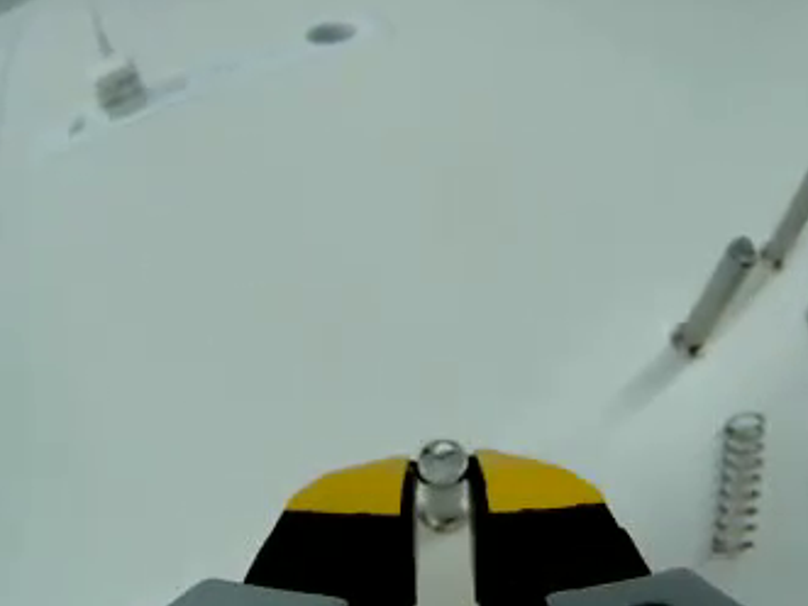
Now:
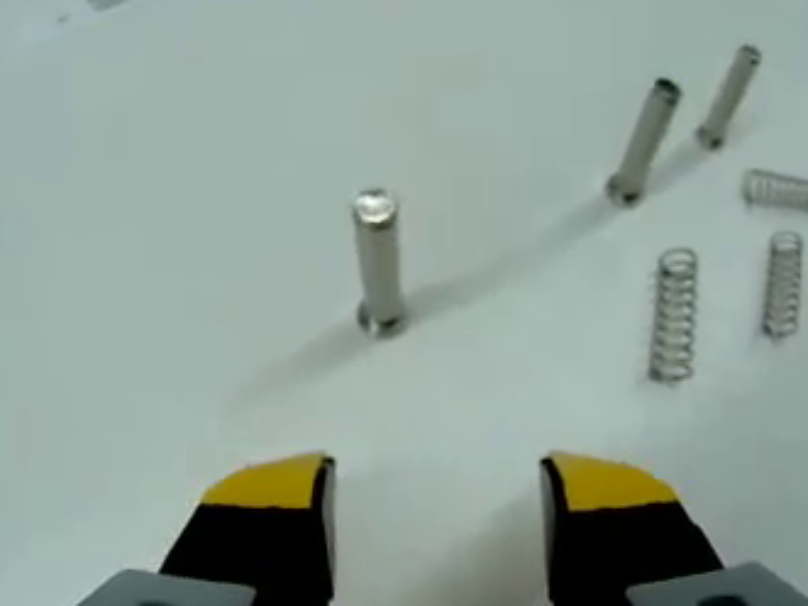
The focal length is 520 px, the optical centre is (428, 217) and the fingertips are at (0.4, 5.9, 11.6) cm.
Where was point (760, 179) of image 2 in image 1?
out of view
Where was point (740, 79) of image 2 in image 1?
out of view
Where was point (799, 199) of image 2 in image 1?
out of view
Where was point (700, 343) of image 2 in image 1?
[764, 500]
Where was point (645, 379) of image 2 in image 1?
[710, 553]
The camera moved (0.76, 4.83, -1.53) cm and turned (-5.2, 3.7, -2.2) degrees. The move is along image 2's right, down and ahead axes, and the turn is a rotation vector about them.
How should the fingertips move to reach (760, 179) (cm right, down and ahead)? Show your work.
In image 1: out of view, so can't triangulate
Estimated depth ≈ 21.7 cm
Right of the camera ≈ 16.2 cm
Down from the camera ≈ -1.9 cm
From the fingertips = (right, down, depth) − fingertips = (16.2, -1.9, 21.7) − (0.4, 5.9, 11.6) = (15.8, -7.8, 10.1) cm
Would the fingertips close on that exact spot? no
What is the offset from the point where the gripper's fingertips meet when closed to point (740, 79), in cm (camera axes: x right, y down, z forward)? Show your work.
In image 1: out of view, so can't triangulate
Estimated depth ≈ 21.2 cm
Right of the camera ≈ 15.1 cm
Down from the camera ≈ -6.7 cm
From the fingertips = (right, down, depth) − fingertips = (15.1, -6.7, 21.2) − (0.4, 5.9, 11.6) = (14.7, -12.6, 9.6) cm
Would the fingertips close on that exact spot? no
